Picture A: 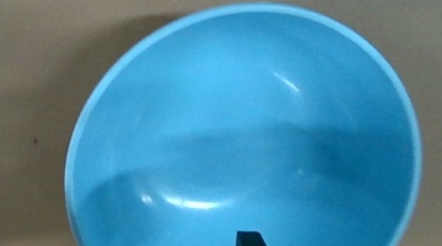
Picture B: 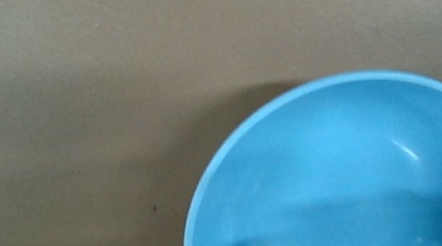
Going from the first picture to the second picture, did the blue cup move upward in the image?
No
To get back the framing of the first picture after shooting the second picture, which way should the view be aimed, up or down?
Down
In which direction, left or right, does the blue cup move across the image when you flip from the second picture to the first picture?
Left
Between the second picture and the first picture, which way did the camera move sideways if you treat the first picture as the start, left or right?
Left
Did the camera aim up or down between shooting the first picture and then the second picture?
Up
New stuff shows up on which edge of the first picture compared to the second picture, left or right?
Right
